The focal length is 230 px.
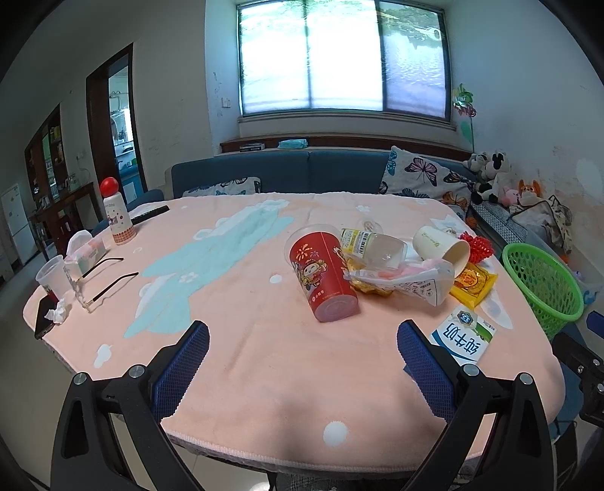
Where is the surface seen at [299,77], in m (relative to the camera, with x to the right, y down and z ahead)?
(-0.021, -1.671, 1.693)

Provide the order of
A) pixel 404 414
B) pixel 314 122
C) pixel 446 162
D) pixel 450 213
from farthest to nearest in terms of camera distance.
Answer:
1. pixel 314 122
2. pixel 446 162
3. pixel 450 213
4. pixel 404 414

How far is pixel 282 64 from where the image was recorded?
64.12 inches

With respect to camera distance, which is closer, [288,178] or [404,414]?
[404,414]

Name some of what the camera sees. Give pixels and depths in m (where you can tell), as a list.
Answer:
- blue sofa [302, 174]: 1.397 m
- crumpled plastic bag [411, 277]: 0.231 m
- red cap [109, 186]: 0.439 m
- clear plastic bottle [373, 246]
- red cup [324, 279]: 0.271 m
- clear cup [52, 275]

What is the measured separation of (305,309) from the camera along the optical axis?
309 mm

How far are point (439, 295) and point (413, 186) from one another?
1143 mm

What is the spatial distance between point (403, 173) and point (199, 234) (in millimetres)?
1151

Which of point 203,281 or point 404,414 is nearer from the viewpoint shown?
point 404,414

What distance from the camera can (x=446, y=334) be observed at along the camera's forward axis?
0.203 meters

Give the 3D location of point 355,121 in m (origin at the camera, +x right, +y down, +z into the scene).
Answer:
(0.475, -1.196, 1.762)

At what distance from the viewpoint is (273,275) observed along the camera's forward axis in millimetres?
375

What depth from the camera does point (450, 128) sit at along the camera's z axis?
1597 millimetres

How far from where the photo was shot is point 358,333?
0.876ft

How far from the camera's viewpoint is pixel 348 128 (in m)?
1.808

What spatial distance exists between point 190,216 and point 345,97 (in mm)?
1890

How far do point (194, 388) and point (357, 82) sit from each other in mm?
2343

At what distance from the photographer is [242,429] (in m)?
0.171
